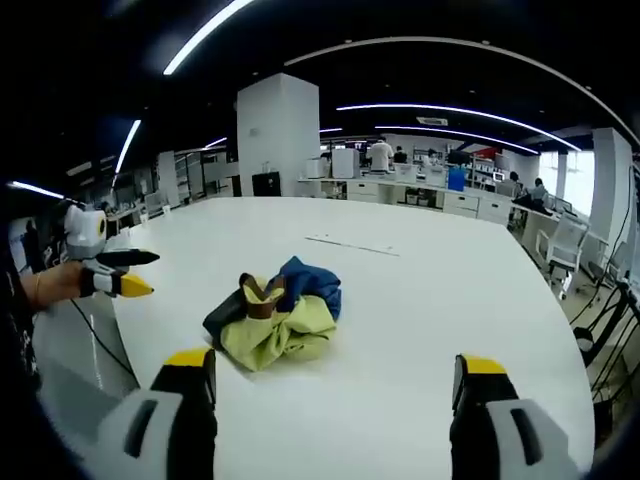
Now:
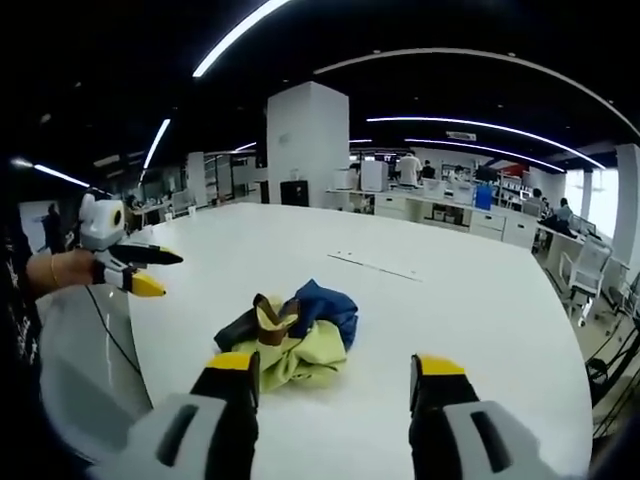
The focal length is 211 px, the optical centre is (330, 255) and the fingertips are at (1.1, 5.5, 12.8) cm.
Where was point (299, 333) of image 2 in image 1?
[287, 307]
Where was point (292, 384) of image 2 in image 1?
[285, 357]
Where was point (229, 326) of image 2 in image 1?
[216, 309]
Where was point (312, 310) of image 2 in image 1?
[297, 284]
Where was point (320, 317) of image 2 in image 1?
[305, 292]
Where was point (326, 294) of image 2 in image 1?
[309, 269]
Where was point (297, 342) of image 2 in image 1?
[286, 315]
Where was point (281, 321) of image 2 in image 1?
[268, 296]
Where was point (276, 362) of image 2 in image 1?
[267, 337]
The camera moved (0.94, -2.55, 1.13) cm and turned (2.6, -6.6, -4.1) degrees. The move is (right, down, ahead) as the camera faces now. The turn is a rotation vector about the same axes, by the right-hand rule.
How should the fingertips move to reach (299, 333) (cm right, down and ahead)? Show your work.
Same point in image 1: (287, 307)
Lens distortion: too large to triangulate
Depth ~ 27.1 cm
Right of the camera ~ -4.3 cm
Down from the camera ~ 10.6 cm
From the fingertips = (right, down, depth) - fingertips = (-4.3, 10.6, 27.1) - (1.1, 5.5, 12.8) = (-5.4, 5.1, 14.3) cm
If I closed now, would that point be between the fingertips? no
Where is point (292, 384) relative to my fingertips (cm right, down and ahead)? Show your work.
Same point in image 1: (285, 357)
Lens distortion: too large to triangulate
Depth ~ 23.7 cm
Right of the camera ~ -5.1 cm
Down from the camera ~ 17.0 cm
From the fingertips = (right, down, depth) - fingertips = (-5.1, 17.0, 23.7) - (1.1, 5.5, 12.8) = (-6.2, 11.5, 10.9) cm
If I closed now, would that point be between the fingertips? no
